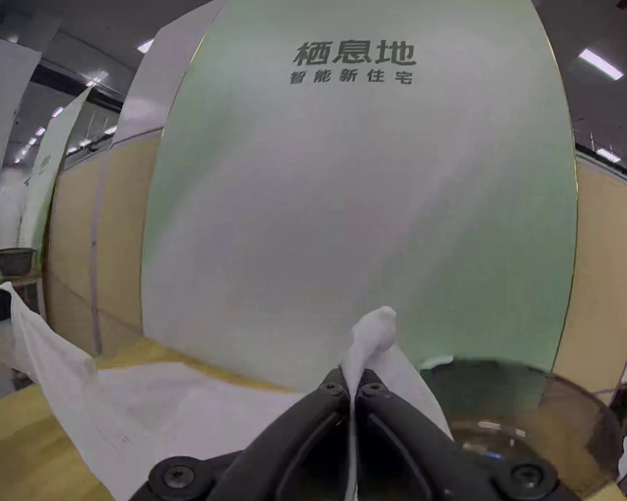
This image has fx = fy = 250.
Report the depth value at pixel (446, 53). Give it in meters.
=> Looks like 0.435m.
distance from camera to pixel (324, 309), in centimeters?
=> I'd estimate 50.3cm.
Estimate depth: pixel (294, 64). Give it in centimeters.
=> About 54.4cm from the camera.
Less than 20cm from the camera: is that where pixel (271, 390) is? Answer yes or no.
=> no
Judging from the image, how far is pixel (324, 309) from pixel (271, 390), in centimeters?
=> They're about 24.0cm apart.
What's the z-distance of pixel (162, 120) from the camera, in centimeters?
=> That's 67.6cm.
